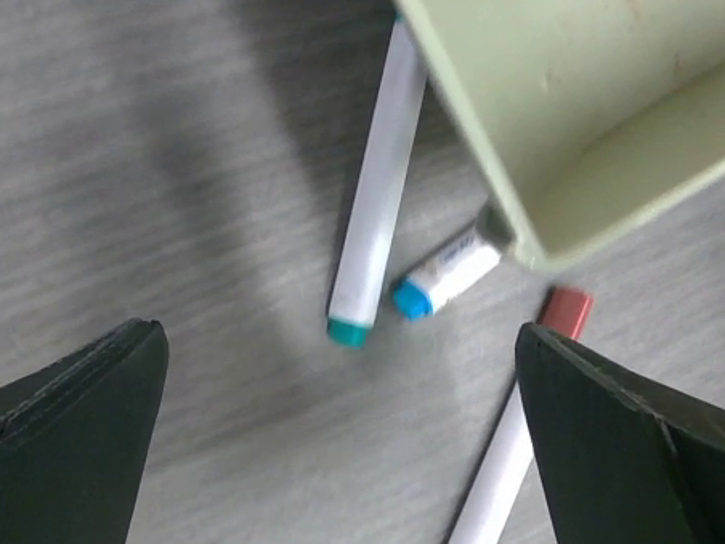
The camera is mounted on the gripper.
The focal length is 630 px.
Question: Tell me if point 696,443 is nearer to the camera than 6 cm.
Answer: nope

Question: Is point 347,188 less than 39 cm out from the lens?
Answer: yep

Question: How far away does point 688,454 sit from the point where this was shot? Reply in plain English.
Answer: Roughly 7.7 cm.

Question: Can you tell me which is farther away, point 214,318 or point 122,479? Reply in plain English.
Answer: I'd go with point 214,318.

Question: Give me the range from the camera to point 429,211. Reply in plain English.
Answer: Somewhere near 18.8 cm.

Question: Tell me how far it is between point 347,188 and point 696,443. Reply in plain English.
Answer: My estimate is 12.1 cm.

